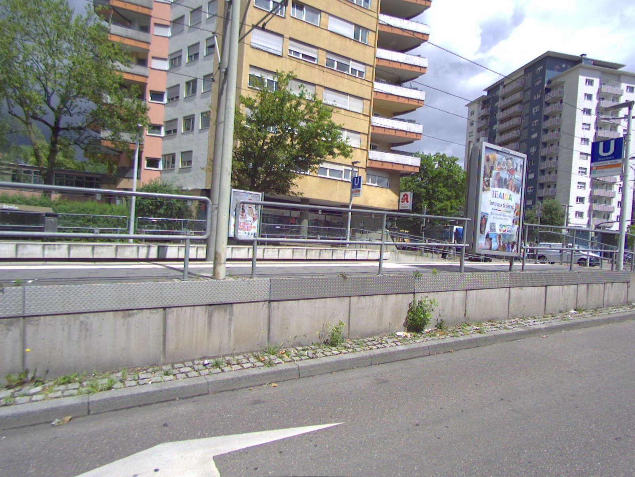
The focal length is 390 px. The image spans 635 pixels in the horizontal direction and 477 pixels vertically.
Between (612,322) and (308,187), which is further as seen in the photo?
(308,187)

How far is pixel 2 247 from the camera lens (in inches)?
406

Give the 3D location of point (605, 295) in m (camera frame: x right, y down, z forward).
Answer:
(6.80, 1.30, 9.28)

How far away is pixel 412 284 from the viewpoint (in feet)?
19.4

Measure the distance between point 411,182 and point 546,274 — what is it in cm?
3344

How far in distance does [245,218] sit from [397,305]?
11268 millimetres

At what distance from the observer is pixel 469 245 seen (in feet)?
22.3

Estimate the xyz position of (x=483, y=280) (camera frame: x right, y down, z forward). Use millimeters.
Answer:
(2915, 702, 6871)

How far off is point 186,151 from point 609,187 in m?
83.1

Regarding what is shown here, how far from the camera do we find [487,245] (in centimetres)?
697

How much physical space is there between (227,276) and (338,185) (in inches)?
1094

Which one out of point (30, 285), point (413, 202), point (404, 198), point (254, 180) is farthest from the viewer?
point (413, 202)

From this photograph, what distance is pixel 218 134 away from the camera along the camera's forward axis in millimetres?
4454

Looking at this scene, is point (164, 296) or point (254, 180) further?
point (254, 180)

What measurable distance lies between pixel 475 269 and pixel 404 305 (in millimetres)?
1944

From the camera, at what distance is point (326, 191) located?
103ft

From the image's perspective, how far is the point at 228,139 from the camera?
4.53 meters

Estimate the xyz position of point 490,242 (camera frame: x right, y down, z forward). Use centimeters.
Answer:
(311, 7, 705)

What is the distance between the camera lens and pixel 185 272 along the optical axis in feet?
15.8

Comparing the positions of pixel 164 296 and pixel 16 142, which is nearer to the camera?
pixel 164 296

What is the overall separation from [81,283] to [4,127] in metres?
34.9

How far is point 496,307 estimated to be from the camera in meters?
7.09

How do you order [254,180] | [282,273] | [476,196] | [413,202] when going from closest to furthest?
[282,273], [476,196], [254,180], [413,202]
